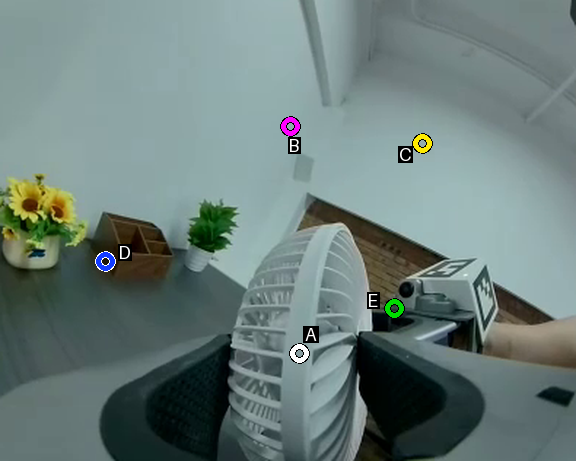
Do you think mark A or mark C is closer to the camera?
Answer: Mark A is the nearer one.
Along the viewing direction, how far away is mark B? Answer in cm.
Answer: Somewhere near 133 centimetres.
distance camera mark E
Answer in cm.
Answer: The camera is 22 centimetres from mark E.
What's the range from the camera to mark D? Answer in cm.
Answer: Roughly 49 centimetres from the viewpoint.
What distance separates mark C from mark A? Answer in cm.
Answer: 194 centimetres or so.
